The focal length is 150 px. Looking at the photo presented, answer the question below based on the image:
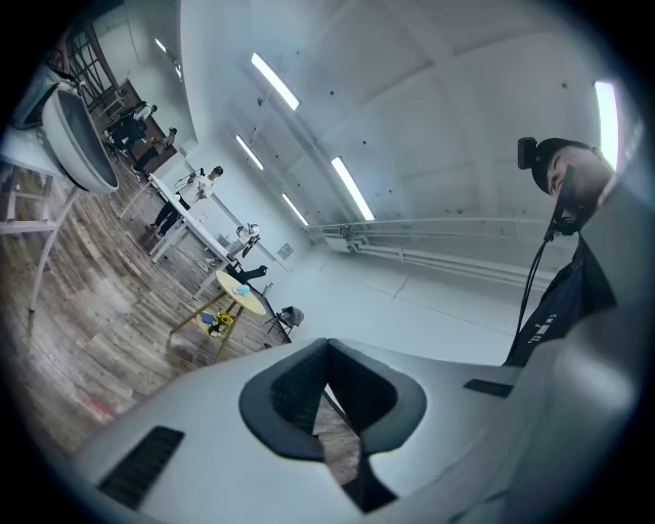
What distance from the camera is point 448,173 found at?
219.4 centimetres

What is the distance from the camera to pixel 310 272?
19.253 ft

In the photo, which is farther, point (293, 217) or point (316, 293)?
point (293, 217)

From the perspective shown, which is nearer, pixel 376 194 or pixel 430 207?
pixel 430 207

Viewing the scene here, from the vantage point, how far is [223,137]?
4564mm

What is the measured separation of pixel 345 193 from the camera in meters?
4.039

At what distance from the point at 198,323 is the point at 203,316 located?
15.3 centimetres

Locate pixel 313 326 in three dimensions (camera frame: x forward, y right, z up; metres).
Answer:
(3.862, -0.380, -1.760)

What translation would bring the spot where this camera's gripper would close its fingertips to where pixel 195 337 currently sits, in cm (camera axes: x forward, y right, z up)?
(126.1, -155.3, -85.1)

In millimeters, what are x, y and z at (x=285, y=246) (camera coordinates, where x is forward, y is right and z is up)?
(6841, -1953, 638)

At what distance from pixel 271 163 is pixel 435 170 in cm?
487.6

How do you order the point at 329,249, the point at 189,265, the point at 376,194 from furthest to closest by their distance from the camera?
1. the point at 329,249
2. the point at 376,194
3. the point at 189,265

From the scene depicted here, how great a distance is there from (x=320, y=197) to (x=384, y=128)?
2952mm

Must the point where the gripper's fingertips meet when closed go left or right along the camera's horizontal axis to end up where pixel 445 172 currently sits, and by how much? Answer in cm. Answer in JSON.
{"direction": "right", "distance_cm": 215.9}

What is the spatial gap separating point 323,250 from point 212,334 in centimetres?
556.2

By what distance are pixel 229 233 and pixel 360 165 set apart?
16.970 ft

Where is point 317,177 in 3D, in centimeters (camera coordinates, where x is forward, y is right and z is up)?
(428.2, -30.9, 246.7)

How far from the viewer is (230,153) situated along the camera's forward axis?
4878mm

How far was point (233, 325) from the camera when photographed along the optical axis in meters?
1.385

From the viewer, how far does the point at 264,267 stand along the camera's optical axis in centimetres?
417.5

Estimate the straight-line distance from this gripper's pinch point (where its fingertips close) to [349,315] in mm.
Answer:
3651

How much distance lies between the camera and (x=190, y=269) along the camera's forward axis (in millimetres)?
2637

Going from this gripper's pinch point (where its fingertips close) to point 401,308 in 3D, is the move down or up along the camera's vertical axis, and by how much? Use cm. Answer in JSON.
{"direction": "down", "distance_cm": 92.7}

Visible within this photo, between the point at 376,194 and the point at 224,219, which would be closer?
the point at 376,194

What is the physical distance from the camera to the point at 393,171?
2883mm

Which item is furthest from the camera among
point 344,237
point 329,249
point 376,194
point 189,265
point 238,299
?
point 329,249

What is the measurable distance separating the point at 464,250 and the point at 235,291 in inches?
161.67
